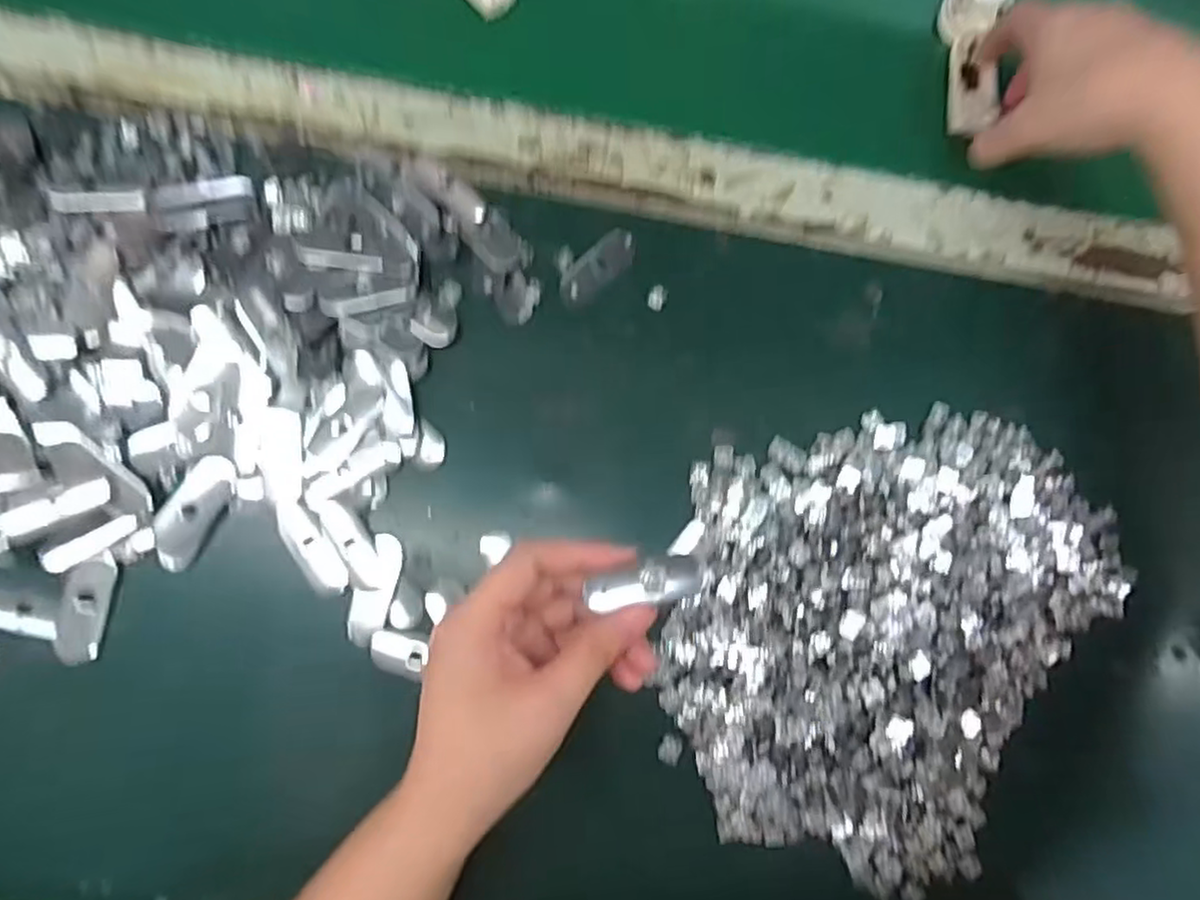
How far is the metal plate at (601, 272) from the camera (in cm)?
37.2
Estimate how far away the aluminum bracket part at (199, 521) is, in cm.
34.4
